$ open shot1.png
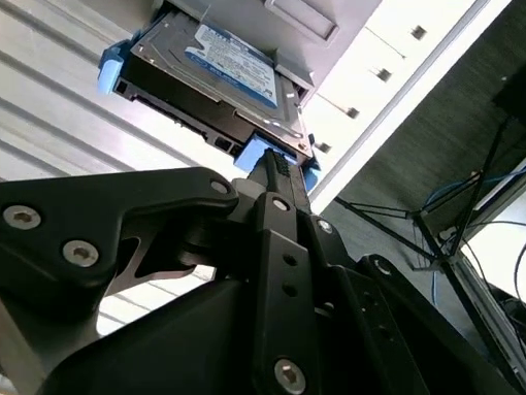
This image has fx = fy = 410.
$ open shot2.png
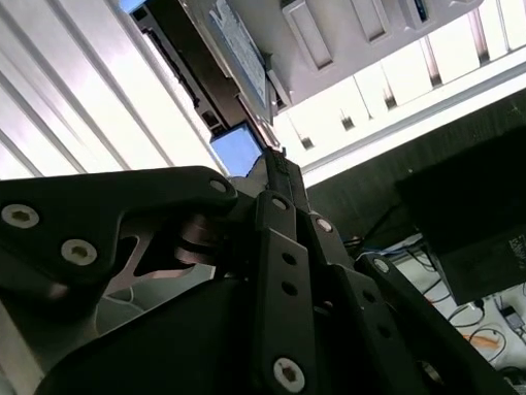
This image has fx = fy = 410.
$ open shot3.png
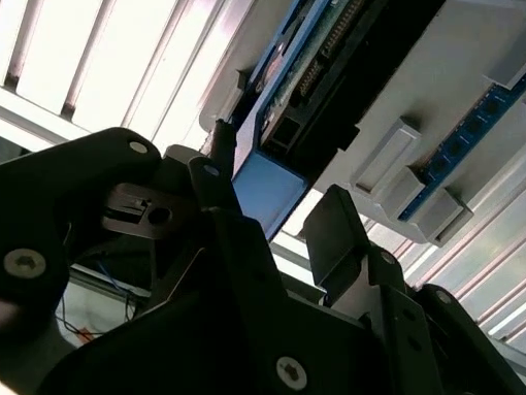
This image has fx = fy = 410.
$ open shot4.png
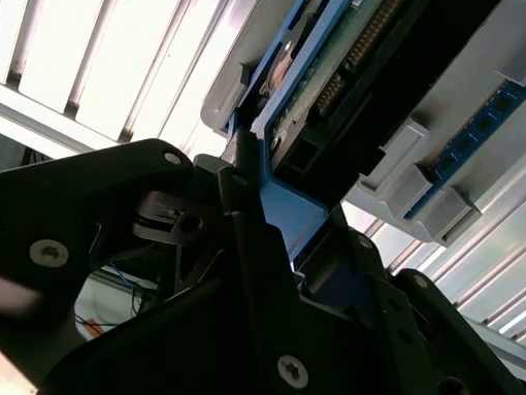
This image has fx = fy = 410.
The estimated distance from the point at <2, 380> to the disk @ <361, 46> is 10.5 centimeters.
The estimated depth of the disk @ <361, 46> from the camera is 10.8 centimeters.
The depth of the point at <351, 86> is 11.1 centimeters.
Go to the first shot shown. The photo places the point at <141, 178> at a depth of 9.9 centimeters.
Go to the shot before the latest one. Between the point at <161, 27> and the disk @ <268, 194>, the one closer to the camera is the disk @ <268, 194>.
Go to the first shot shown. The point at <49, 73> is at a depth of 33.4 centimeters.
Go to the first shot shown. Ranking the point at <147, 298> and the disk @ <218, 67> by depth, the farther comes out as the point at <147, 298>.
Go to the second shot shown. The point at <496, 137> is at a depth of 125.8 centimeters.
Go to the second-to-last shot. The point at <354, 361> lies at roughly 7.9 centimeters from the camera.
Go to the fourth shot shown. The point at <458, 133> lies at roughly 27.8 centimeters from the camera.
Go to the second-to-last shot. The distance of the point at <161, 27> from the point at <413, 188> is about 19.6 centimeters.
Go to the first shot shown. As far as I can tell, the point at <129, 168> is 38.5 centimeters from the camera.
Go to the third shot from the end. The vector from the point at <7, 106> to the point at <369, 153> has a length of 32.5 centimeters.
